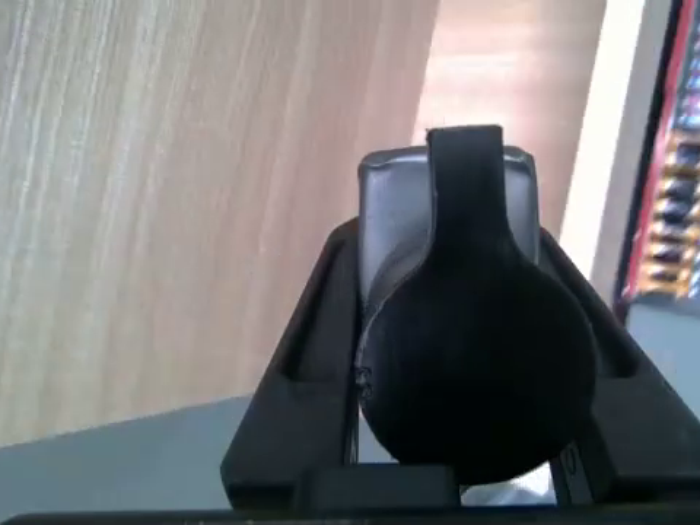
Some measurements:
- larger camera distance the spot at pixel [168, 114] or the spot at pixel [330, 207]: the spot at pixel [330, 207]
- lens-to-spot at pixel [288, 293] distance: 46 centimeters
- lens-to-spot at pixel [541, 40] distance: 52 centimeters
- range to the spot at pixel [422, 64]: 58 centimeters
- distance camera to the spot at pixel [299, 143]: 43 centimeters
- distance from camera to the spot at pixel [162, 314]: 35 centimeters
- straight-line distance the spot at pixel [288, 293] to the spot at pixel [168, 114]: 19 centimeters
